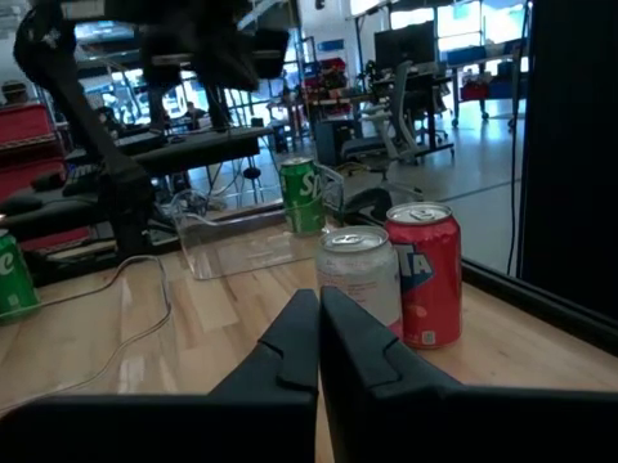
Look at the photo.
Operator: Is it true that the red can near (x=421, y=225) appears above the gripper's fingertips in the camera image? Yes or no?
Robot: Yes.
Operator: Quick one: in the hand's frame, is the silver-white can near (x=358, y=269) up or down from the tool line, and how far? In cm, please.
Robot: You'd move 8.1 centimetres down.
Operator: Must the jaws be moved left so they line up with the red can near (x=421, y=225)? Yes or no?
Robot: no
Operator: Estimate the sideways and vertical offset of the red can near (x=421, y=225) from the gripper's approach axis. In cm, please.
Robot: It's 11.7 centimetres to the right and 5.7 centimetres down.
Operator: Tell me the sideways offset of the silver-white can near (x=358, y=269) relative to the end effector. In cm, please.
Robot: 6.0 centimetres to the right, more or less.
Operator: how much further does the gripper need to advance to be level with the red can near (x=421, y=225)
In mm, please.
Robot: Close to 226 millimetres.
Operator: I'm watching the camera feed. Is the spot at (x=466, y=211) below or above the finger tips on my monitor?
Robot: In the picture, the spot at (x=466, y=211) is above the finger tips.
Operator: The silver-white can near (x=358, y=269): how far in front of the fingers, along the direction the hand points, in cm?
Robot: Close to 19.3 centimetres.
